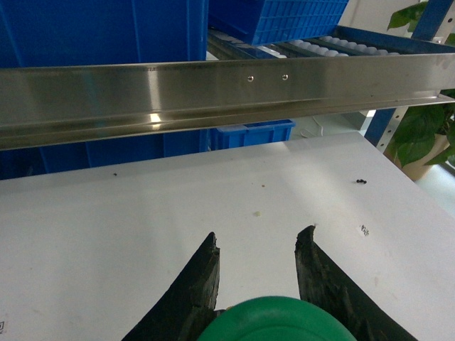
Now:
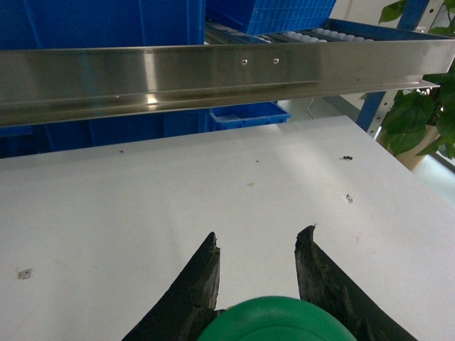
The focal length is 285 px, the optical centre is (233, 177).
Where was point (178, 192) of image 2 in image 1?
[175, 223]
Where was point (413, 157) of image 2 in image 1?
[421, 166]
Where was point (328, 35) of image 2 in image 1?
[337, 43]
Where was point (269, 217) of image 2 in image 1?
[277, 254]
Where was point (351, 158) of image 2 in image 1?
[365, 182]
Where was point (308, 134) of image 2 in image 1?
[317, 154]
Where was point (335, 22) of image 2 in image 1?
[345, 29]
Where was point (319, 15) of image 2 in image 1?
[328, 22]
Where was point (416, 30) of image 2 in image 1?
[432, 40]
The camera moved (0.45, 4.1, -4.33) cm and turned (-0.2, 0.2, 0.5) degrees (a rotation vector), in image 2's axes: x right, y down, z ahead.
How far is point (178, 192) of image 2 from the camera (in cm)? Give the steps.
Match in image 1: (175, 223)
Lens distortion: small
With the camera's turn undone = (175, 223) rotated by (0.2, -0.2, -0.5) degrees = (174, 223)
Parallax in y = 223 - 192 = 31 px
Pixels from centre = 223 - 177 = 46 px
Depth = (focal length * move down - pixels from centre * move ahead) / parallax = (285 * 4.1 - 46 * (-4.33)) / 31 = (1168.5 - (-199.18)) / 31 = 1367.68 / 31 = 44.1 cm
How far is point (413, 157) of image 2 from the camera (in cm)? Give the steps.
Match in image 1: (421, 166)
Lens distortion: small
With the camera's turn undone = (421, 166) rotated by (0.2, -0.2, -0.5) degrees = (419, 163)
Parallax in x = 419 - 413 = 6 px, too small to triangulate
Depth ~ 145.5 cm
